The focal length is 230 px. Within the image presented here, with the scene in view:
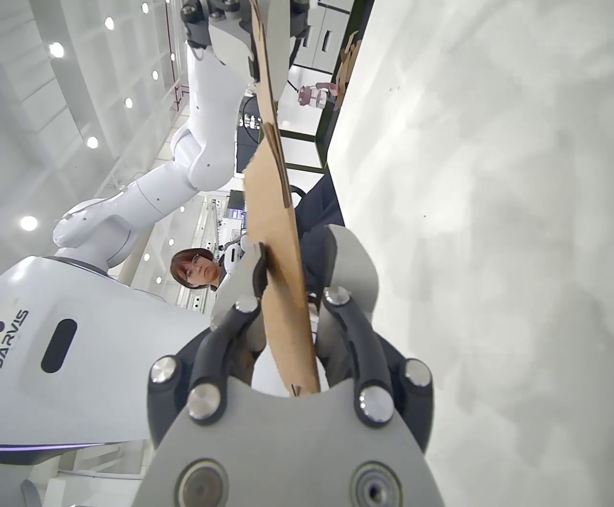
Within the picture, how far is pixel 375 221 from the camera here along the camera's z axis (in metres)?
0.371

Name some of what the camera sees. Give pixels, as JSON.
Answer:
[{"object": "sheet", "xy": [276, 217]}]

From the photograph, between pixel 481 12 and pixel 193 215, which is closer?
pixel 481 12

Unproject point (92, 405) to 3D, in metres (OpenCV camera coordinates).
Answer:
(-0.273, 0.218, 0.284)

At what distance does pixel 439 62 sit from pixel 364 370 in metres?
0.331

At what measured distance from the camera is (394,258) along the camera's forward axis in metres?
0.319

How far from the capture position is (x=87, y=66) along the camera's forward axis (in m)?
3.613

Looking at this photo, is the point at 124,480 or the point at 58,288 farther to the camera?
the point at 124,480

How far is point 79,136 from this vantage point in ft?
12.629

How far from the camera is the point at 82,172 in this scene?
4037 millimetres

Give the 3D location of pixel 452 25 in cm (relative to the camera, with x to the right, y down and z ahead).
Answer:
(16.7, -23.3, 21.8)

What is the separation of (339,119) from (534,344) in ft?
1.810

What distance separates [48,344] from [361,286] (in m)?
0.411

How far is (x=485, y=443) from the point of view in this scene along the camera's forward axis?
0.543ft

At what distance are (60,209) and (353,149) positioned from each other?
17.563 ft

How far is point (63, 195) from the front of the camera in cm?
375.2

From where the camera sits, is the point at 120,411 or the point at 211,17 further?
the point at 120,411

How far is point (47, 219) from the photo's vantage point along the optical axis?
3538 mm
